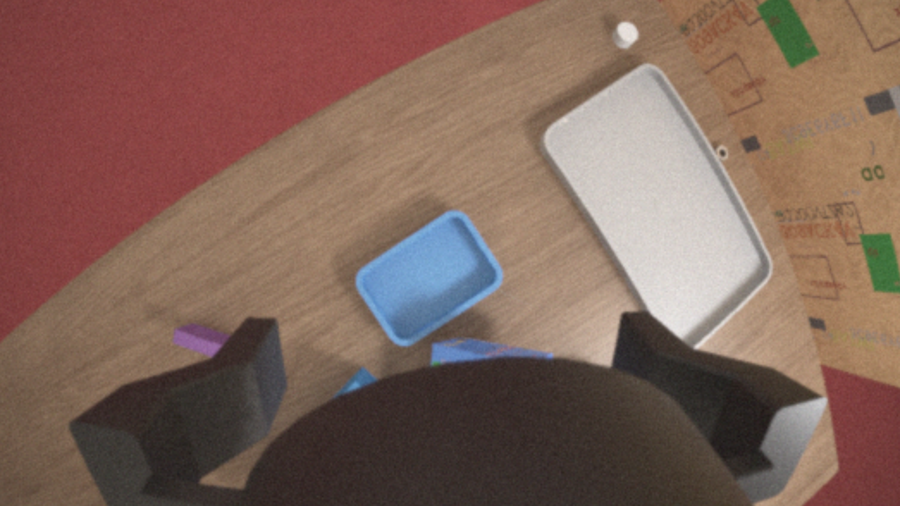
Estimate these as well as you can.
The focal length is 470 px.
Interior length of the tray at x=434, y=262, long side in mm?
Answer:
92
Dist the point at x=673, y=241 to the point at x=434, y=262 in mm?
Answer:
213
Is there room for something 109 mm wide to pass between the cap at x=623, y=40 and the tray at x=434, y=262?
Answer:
yep
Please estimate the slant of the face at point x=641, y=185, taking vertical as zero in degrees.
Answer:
90
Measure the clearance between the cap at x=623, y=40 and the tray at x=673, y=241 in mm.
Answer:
23
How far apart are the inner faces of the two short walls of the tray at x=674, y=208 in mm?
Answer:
228
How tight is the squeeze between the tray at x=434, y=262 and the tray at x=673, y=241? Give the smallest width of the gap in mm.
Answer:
84
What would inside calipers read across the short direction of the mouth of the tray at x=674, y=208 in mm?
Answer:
132
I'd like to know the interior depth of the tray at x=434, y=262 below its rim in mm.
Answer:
16
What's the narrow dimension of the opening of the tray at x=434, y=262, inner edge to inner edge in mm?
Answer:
61
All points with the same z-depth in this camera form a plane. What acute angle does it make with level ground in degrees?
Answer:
3
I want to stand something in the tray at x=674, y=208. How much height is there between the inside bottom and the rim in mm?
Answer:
13
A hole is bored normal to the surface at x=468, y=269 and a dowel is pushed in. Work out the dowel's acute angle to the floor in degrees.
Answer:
90
